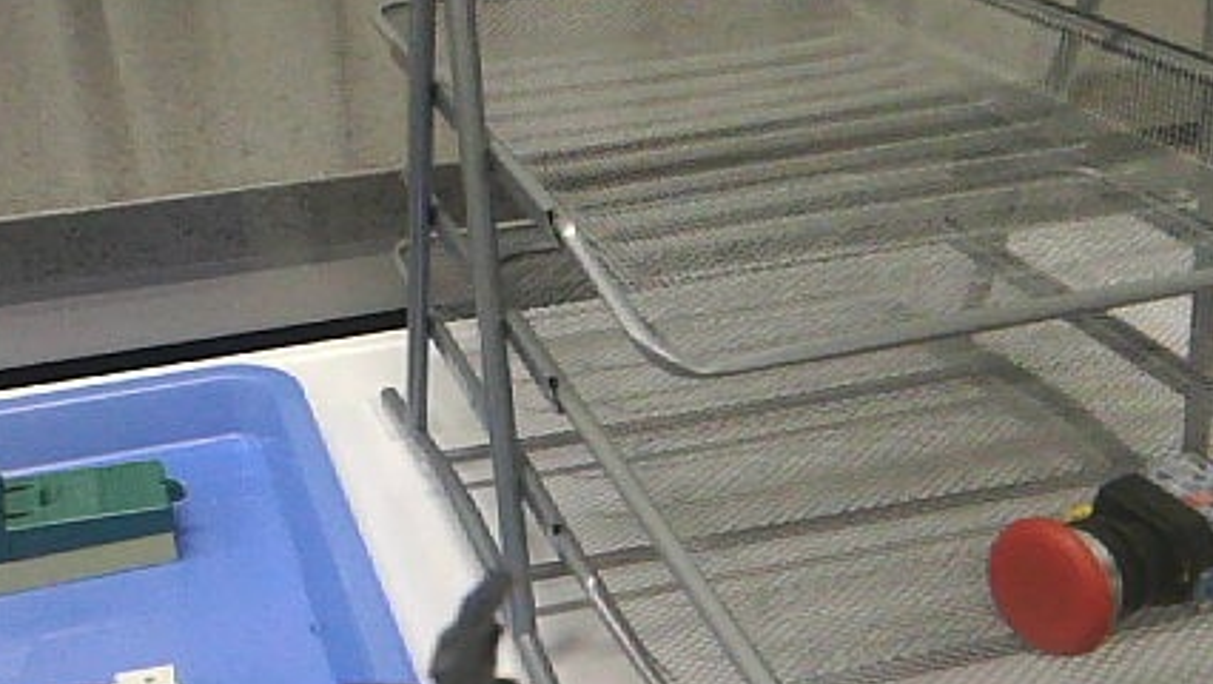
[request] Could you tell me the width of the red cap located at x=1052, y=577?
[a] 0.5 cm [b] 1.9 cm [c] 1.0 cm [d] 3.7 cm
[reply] [d] 3.7 cm
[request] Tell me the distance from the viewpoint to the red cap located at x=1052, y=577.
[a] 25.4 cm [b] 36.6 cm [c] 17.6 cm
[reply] [b] 36.6 cm
